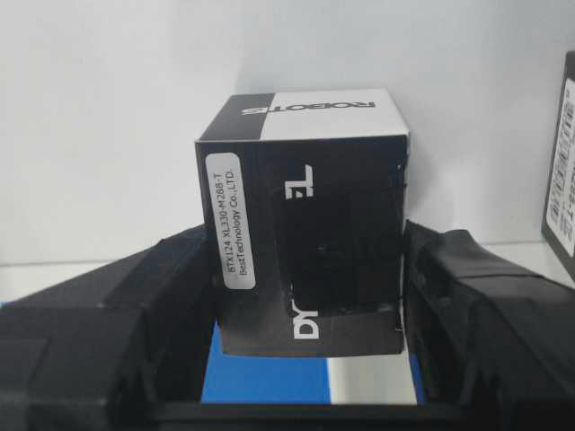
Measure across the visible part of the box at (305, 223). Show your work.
Actual span ~ 4.4 cm
Edges: (207, 228), (403, 220)
Span in pixels = sqrt((403 - 207)**2 + (228 - 220)**2) = 196 px
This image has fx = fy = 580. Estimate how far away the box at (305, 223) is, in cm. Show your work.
Distance = focal length * actual span / span in pixels = 580 * 4.4 / 196 = 13.0 cm
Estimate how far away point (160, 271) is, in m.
0.109
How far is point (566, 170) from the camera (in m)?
0.166
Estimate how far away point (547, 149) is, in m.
0.180
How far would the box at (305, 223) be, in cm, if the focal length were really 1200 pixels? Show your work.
Distance = focal length * actual span / span in pixels = 1200 * 4.4 / 196 = 26.9 cm
